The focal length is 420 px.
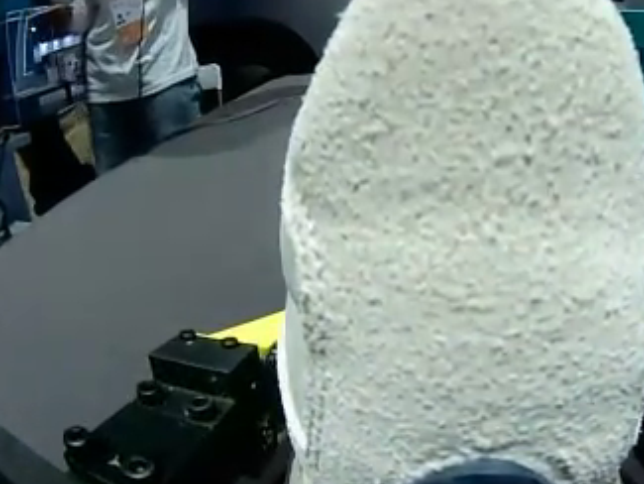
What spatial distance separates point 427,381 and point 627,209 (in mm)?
36

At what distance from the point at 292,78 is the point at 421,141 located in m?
0.925

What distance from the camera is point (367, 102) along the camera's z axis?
0.054 meters

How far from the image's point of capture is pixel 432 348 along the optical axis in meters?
0.052

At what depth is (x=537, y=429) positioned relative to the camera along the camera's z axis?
49 millimetres

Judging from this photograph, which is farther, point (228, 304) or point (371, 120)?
point (228, 304)

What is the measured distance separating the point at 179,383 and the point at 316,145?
5.9 cm

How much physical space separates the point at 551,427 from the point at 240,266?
0.201 metres

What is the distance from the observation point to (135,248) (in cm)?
26.5

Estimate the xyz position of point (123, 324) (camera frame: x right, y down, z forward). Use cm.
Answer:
(-10.4, 4.5, 19.7)

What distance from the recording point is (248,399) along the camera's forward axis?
0.086 meters

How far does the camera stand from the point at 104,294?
0.221 meters

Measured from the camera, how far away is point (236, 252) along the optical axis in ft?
0.818

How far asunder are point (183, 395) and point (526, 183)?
0.243 feet

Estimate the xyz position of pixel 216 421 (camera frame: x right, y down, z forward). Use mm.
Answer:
(-21, 33, 71)

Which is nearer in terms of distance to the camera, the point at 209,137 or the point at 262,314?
the point at 262,314

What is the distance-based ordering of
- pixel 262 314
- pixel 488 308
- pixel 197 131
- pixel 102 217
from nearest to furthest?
1. pixel 488 308
2. pixel 262 314
3. pixel 102 217
4. pixel 197 131

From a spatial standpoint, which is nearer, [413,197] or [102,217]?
[413,197]

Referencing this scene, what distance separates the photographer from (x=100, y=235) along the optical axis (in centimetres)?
29.0

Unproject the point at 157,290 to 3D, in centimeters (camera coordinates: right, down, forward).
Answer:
(-9.3, 2.9, 22.1)

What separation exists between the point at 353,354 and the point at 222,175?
34.0cm

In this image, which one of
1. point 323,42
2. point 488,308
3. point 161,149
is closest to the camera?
point 488,308

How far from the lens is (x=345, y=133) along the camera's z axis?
56 millimetres
